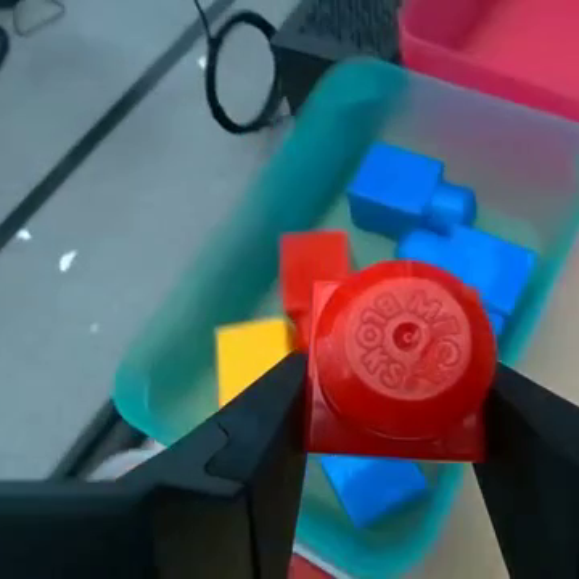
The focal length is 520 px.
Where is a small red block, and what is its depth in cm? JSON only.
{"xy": [404, 338], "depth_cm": 7.6}
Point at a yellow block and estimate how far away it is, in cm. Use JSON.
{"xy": [254, 343], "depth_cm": 22.1}
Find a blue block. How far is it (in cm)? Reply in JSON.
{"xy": [378, 483], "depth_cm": 18.9}
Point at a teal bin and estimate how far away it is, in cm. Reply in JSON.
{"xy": [518, 153], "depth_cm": 23.5}
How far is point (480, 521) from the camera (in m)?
0.212
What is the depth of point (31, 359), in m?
1.211
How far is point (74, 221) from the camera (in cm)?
135.2
